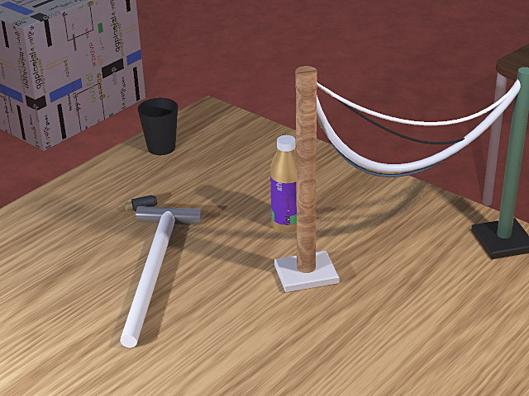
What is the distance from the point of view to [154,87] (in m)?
3.66

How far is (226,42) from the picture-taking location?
12.995 feet

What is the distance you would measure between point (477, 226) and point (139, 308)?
579 millimetres

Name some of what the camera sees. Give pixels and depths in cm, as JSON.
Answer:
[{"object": "cup", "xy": [159, 124], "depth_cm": 187.4}, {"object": "bottle", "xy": [283, 186], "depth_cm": 165.3}]

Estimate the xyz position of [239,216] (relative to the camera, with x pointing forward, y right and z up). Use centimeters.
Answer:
(174.7, -4.4, -3.2)

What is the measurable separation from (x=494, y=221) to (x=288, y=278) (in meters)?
0.38

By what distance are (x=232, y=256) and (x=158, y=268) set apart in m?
0.13

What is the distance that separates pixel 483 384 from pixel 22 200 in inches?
34.53

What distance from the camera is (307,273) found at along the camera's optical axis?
62.49 inches

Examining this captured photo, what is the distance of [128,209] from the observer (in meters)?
1.76

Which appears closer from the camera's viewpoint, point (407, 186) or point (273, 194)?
point (273, 194)

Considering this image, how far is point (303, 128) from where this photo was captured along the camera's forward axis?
4.730 feet

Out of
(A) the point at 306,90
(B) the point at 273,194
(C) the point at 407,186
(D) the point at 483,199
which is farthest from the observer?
(D) the point at 483,199

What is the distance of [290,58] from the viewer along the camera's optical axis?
382.7cm

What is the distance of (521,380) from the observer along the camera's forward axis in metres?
1.40

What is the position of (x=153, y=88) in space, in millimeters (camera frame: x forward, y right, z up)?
(3653, -401, 395)

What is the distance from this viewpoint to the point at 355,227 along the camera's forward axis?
1.71m

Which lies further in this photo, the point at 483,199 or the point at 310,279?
the point at 483,199
